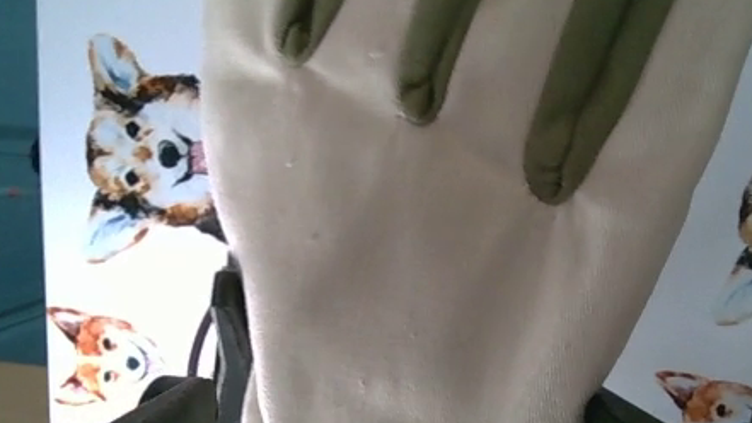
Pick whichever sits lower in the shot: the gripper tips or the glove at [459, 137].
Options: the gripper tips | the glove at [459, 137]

the gripper tips

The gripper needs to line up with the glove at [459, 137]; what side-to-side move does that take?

right by 0.5 inches

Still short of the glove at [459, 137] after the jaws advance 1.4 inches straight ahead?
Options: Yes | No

No

